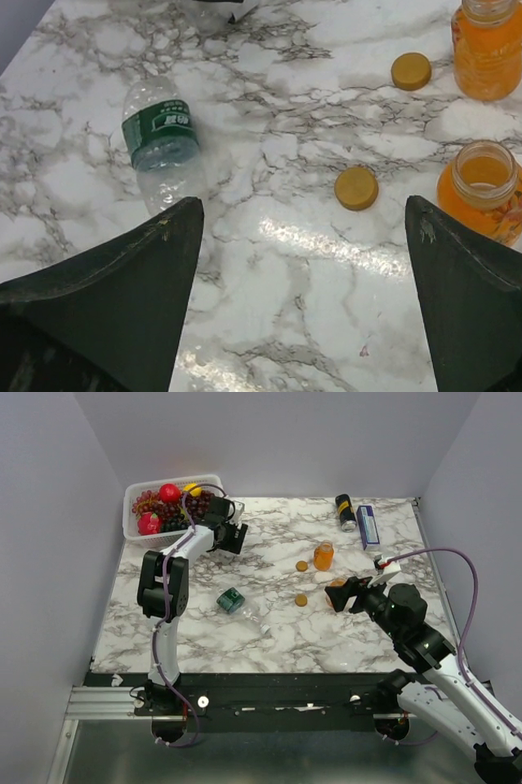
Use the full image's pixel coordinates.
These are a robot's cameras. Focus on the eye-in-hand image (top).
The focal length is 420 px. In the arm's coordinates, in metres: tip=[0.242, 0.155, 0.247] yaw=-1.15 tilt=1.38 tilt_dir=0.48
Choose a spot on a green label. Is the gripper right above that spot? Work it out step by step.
Green label: at (161, 143)
Going straight down, the gripper lands at: (399, 304)
Offset right in the picture ≈ -0.217 m
Offset up in the picture ≈ 0.161 m
Picture right, in the arm's axes = (cos(yaw), sin(yaw)) = (cos(-1.15), sin(-1.15)) = (0.408, -0.913)
Picture up, in the arm's axes = (-sin(yaw), cos(yaw)) = (0.913, 0.408)
Move = offset right × picture right + offset up × picture up = -0.217 × (0.408, -0.913) + 0.161 × (0.913, 0.408) = (0.058, 0.264) m
New position = tip + move = (0.242, 0.155) + (0.058, 0.264) = (0.300, 0.419) m
Distance to move = √(0.058² + 0.264²) = 0.270 m
Lined up (within 0.02 m)? 0.270 ≥ 0.02, so no
